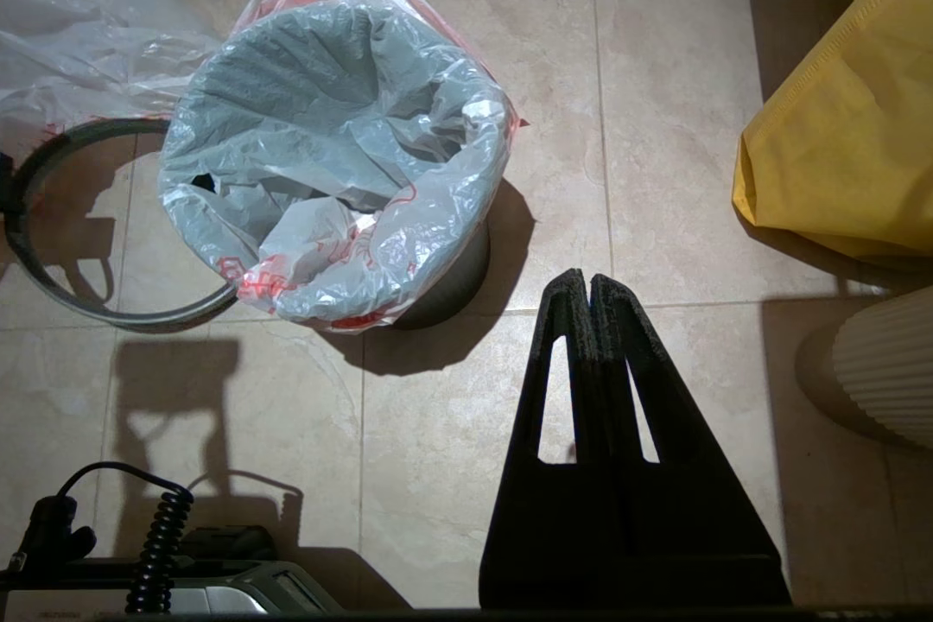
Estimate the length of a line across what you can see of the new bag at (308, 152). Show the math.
Physical size ≈ 26.8 cm
Edges: (172, 120), (492, 197)
Size in the image = √((492 − 172)² + (197 − 120)²) = 329 px
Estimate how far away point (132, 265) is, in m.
0.686
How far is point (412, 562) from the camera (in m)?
0.622
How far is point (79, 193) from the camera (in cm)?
70.1
